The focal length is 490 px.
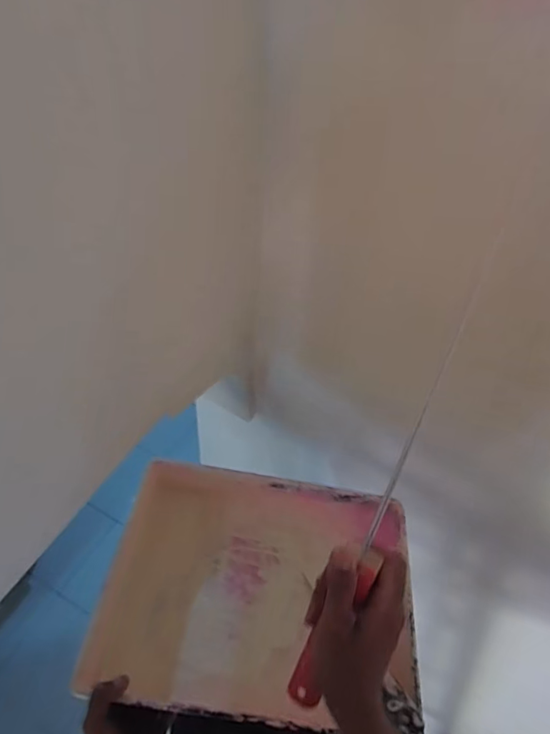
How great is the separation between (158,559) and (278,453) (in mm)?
384

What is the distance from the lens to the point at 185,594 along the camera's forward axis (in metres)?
0.631

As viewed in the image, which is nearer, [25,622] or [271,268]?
[25,622]

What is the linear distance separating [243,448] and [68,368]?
1.929 ft

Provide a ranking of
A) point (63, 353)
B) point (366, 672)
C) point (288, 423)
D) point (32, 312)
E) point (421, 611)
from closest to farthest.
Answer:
point (366, 672)
point (32, 312)
point (63, 353)
point (288, 423)
point (421, 611)

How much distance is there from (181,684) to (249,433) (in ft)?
1.667

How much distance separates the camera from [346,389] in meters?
0.753

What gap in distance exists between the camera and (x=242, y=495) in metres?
0.679

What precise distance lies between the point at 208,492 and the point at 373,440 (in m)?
0.274

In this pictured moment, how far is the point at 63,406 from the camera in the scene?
0.487 m

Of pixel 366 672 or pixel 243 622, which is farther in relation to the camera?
pixel 243 622

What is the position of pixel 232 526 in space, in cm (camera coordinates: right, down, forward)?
(-5.9, 21.9, 66.9)

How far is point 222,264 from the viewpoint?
643 millimetres

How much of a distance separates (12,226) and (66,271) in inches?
3.25

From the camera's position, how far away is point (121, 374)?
556 millimetres

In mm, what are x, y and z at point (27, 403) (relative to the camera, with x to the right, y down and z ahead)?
(-225, 33, 439)

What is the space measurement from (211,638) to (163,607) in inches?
3.54

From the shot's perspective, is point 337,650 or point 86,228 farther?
point 86,228

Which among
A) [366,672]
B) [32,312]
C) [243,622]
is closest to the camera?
[366,672]

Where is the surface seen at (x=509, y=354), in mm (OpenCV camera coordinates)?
(319, -17, 669)

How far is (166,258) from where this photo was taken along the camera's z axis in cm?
58.4

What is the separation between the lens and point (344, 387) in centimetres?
75.3

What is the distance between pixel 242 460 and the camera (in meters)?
1.047
